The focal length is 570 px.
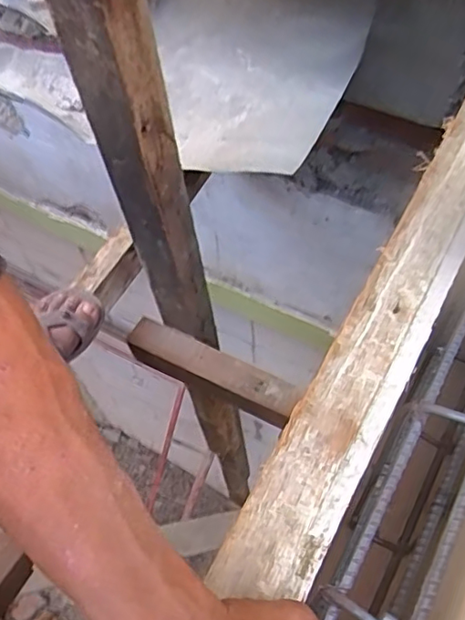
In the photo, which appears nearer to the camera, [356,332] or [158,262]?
[356,332]

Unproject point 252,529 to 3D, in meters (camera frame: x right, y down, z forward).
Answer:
(0.012, 0.134, 0.328)

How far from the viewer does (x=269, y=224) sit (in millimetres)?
1116

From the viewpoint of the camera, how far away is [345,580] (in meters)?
0.36

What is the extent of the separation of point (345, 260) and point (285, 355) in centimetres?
55.4

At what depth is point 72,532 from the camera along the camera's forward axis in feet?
0.76

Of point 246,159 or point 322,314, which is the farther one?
point 322,314

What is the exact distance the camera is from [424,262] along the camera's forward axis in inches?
16.99

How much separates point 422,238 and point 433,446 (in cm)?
39.4

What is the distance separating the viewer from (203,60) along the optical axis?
30.65 inches

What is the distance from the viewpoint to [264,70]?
743 mm

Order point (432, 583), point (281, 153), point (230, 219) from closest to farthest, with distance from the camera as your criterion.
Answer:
1. point (432, 583)
2. point (281, 153)
3. point (230, 219)

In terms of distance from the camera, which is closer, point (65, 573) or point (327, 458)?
point (65, 573)

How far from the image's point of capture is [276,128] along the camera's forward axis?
694 mm

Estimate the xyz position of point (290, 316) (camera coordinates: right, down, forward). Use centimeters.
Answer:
(13.7, 2.3, 132.6)

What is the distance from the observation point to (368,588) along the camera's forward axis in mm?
641

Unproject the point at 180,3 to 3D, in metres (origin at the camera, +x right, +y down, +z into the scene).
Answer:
(-0.058, -0.356, 0.768)

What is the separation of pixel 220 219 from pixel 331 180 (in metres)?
0.28

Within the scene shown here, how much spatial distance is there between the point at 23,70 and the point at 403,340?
27.63 inches

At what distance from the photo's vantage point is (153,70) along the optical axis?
545 millimetres

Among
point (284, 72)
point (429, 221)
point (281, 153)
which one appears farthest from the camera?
point (284, 72)

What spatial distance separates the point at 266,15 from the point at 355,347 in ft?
1.69

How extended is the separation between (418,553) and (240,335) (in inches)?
44.95
